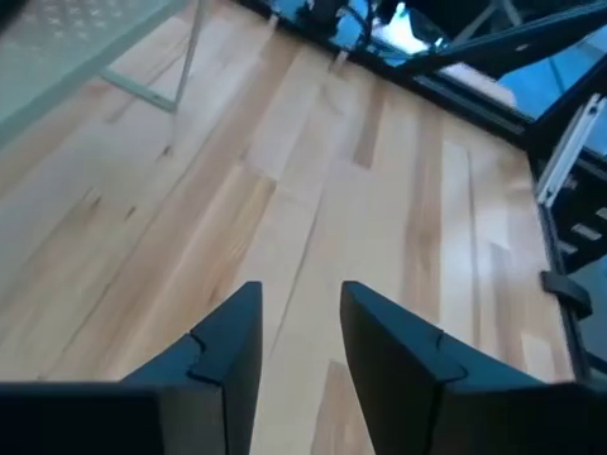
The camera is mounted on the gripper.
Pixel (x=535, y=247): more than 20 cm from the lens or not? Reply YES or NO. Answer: YES.
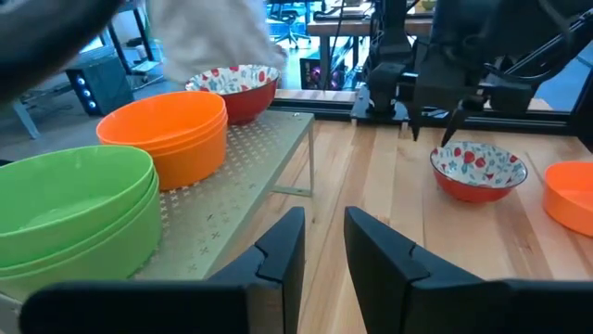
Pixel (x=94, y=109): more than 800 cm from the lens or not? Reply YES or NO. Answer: NO.
